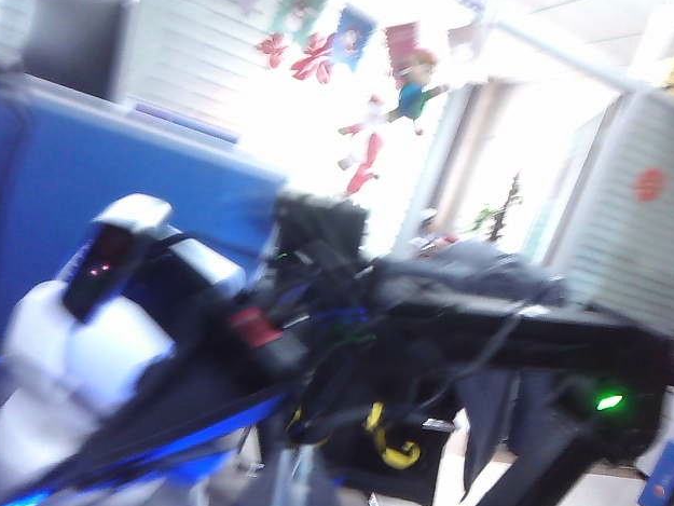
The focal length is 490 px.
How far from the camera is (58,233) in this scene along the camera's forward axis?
0.614 metres

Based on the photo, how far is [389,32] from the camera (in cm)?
176.1

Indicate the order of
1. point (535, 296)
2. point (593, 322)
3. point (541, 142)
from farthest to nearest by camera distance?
point (541, 142)
point (535, 296)
point (593, 322)

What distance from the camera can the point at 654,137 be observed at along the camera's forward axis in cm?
211.4

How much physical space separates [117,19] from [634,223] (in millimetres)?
2282

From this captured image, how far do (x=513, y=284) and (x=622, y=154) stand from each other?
1.223m

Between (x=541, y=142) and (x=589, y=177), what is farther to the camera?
(x=541, y=142)

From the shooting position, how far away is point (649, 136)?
2.109 metres

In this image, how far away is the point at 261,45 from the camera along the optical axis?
1.687 meters

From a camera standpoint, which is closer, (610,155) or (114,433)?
(114,433)

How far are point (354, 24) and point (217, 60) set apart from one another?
1.617ft

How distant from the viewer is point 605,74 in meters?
2.002

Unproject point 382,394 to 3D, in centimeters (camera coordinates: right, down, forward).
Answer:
(2.9, 9.0, 31.2)

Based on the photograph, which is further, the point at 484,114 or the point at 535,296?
the point at 484,114

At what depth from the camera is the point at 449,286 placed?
1399 mm

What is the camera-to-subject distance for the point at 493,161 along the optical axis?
3.218 metres

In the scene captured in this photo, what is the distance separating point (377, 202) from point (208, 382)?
1747 millimetres

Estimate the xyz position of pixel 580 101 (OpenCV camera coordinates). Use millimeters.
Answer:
(1163, -721, 2339)

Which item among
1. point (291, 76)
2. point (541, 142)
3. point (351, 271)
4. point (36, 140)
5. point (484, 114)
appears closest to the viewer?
point (351, 271)

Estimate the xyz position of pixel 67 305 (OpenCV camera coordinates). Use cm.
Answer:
(-13.8, 2.7, 25.3)

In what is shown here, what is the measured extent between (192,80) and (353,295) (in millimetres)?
1592

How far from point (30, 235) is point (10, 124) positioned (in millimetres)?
132

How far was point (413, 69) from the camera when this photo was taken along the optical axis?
1.811m
